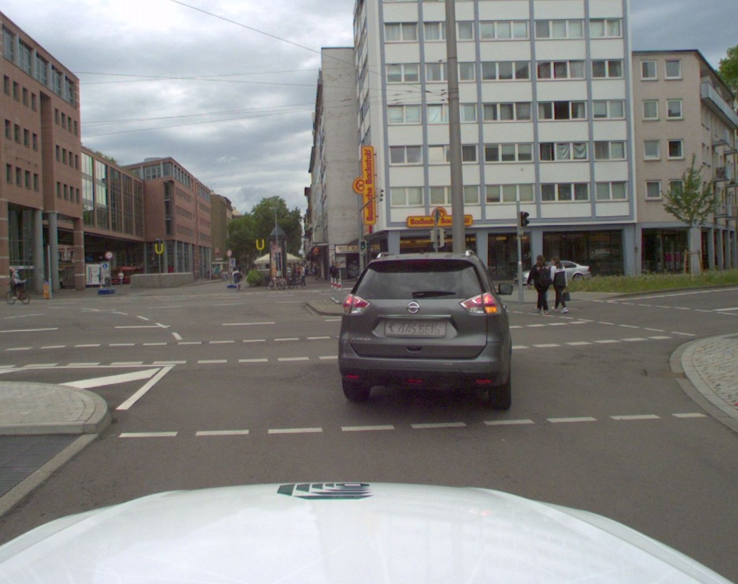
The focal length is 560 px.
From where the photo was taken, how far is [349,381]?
225 inches

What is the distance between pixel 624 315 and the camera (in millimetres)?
15980

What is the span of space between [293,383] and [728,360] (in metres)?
6.61

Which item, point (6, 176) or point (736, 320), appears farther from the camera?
point (6, 176)

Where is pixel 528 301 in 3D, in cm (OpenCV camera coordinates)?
(583, 32, 2182)

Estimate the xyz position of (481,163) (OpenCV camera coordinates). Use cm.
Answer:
(753, -876, 3940)

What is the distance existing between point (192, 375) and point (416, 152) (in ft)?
120

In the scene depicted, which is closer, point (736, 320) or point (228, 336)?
point (228, 336)

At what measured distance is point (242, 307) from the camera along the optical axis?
23.6m

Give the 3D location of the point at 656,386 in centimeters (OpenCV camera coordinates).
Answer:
(349, 114, 740)

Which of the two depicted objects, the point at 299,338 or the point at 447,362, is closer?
the point at 447,362

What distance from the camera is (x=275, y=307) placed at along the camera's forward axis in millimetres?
23900

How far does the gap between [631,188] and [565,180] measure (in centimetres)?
465

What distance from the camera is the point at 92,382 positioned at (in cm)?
748

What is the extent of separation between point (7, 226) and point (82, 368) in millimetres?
36532

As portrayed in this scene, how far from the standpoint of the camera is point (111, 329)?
14635 mm

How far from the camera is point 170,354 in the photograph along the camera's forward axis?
393 inches

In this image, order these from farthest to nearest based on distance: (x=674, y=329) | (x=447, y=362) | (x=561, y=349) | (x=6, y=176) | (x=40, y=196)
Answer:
(x=40, y=196), (x=6, y=176), (x=674, y=329), (x=561, y=349), (x=447, y=362)

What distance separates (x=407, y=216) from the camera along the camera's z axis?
38955 mm

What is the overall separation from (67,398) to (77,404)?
1.16 ft

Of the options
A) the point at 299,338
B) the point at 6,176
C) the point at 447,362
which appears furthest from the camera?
the point at 6,176

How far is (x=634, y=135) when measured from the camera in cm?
4066

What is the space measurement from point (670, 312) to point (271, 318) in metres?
11.5
